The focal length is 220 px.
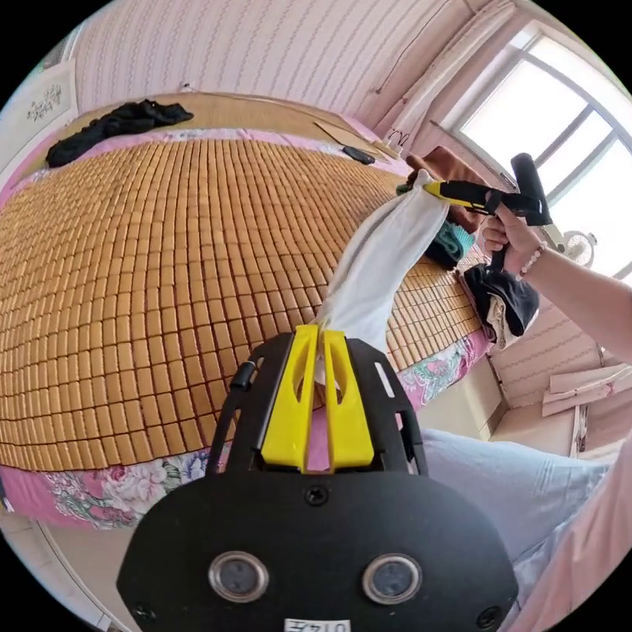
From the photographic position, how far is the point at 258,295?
1.199ft

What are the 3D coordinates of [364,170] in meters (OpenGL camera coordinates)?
(0.210, 0.647, -0.826)

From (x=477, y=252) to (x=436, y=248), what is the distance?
0.552m

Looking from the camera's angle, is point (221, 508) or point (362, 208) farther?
point (362, 208)

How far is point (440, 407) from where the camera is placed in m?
1.098

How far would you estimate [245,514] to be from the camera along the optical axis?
3.9 cm

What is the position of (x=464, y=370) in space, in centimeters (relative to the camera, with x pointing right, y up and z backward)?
(41.6, -14.9, -51.3)

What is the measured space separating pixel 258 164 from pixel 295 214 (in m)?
0.253

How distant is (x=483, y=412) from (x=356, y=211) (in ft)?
5.330

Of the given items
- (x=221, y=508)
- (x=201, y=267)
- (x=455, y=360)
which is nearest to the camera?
(x=221, y=508)

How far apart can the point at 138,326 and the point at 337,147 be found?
43.02 inches

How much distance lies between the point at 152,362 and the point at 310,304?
10.86 inches

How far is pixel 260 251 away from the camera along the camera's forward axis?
416 mm

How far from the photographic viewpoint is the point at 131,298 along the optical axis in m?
0.279

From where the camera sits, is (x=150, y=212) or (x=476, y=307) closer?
(x=150, y=212)

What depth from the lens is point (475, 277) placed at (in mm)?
601

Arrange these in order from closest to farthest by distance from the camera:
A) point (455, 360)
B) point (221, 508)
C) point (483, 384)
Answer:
point (221, 508) < point (455, 360) < point (483, 384)

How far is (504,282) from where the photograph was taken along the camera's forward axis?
55.7 centimetres

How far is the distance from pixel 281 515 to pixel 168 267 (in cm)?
40.4

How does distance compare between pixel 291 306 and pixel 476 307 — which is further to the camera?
pixel 476 307

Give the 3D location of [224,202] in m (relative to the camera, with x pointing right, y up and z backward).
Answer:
(-0.213, 0.264, -0.444)

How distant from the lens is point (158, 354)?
0.265 meters

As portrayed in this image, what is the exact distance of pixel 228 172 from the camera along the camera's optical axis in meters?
0.503
